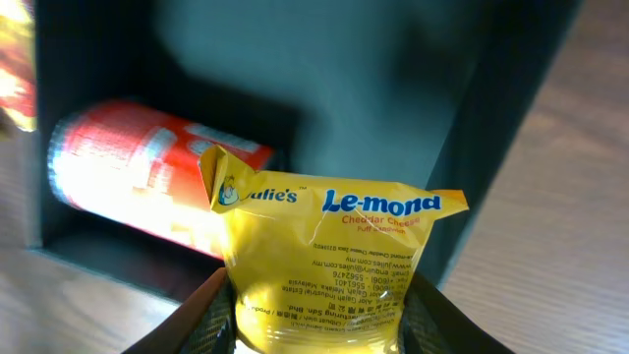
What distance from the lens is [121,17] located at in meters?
0.17

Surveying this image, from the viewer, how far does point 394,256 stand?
7.7cm

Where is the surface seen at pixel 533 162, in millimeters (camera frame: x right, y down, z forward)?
(130, -7, 185)

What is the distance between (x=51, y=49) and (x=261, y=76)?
101mm

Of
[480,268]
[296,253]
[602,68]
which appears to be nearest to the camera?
[296,253]

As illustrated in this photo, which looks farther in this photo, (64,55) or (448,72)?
(448,72)

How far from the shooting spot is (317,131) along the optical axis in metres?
0.20

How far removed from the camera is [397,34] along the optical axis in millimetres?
176

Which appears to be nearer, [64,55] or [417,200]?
[417,200]

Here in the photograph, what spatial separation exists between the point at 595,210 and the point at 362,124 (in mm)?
147

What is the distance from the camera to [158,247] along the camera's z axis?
0.19m

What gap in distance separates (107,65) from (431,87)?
0.18 metres

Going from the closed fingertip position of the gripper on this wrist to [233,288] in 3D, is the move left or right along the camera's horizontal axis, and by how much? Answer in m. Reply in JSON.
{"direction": "left", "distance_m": 0.021}

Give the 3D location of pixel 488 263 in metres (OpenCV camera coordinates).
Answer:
(0.116, 0.057, 0.207)

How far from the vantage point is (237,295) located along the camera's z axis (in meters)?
0.09

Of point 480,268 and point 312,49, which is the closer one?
point 312,49

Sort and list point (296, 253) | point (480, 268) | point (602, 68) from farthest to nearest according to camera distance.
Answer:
point (480, 268) → point (602, 68) → point (296, 253)

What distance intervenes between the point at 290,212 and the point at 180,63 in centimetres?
16.8

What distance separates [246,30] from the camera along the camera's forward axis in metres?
0.19

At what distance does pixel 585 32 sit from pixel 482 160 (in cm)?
10.7

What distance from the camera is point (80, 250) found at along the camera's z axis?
17.2cm

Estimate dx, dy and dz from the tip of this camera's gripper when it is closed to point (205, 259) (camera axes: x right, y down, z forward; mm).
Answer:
(-63, 15, 96)

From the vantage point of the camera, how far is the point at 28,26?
0.13 metres

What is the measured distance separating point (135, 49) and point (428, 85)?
173 millimetres

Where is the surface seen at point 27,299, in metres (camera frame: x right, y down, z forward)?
(-0.263, 0.114, 0.292)

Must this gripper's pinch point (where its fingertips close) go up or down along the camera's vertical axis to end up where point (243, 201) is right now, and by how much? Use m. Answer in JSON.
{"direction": "up", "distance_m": 0.028}

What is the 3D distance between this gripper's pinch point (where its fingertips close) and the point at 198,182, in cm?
8.7
